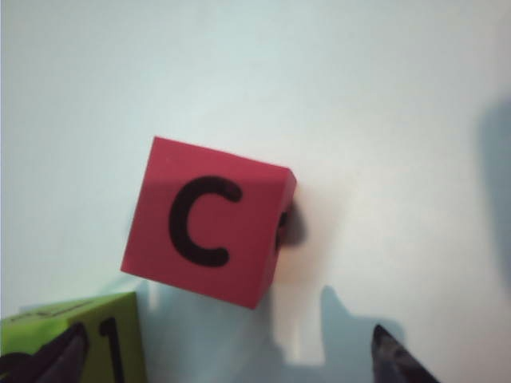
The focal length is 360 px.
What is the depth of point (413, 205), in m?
0.163
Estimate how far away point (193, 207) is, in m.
0.127
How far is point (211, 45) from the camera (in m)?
0.183
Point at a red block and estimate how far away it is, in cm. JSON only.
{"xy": [208, 227], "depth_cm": 12.6}
